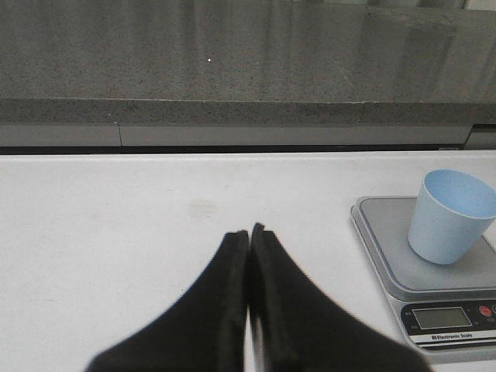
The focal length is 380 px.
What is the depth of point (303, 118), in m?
0.587
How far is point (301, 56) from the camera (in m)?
0.714
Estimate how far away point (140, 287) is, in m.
0.405
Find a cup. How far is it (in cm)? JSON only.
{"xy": [442, 234], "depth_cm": 38.2}
